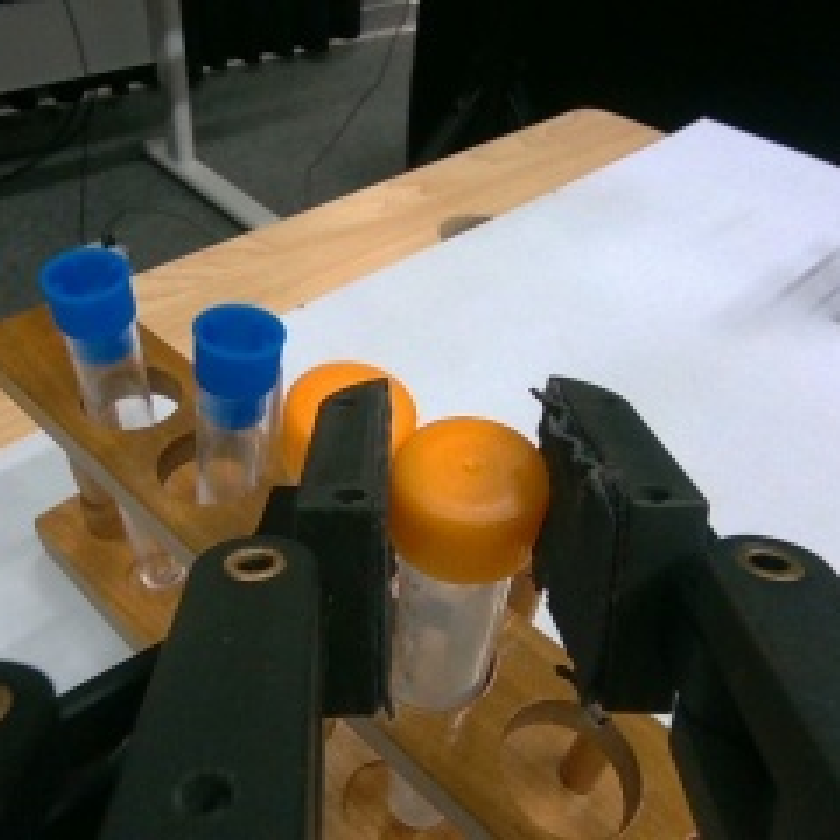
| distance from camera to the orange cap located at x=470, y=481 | 0.09 m. |
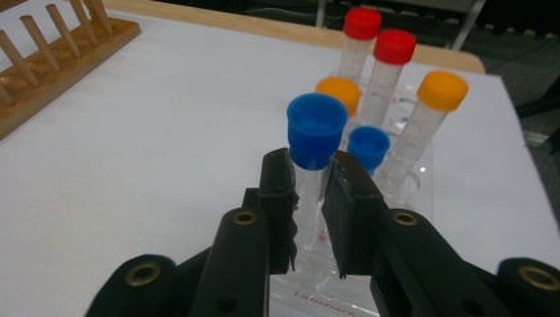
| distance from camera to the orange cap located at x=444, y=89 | 0.14 m. |
